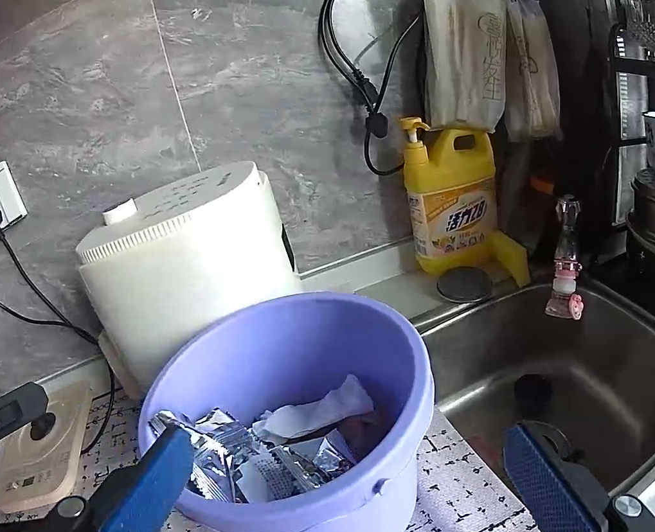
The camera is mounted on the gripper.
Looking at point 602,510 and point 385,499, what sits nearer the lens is point 602,510.
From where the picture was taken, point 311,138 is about 52.8 centimetres away.
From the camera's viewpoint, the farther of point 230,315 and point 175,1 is point 175,1.
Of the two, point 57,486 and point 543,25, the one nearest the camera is point 57,486.
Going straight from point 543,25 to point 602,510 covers 63.5 centimetres.
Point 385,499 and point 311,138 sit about 45.7 centimetres from each other.
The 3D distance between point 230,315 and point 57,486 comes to 33.5 centimetres.
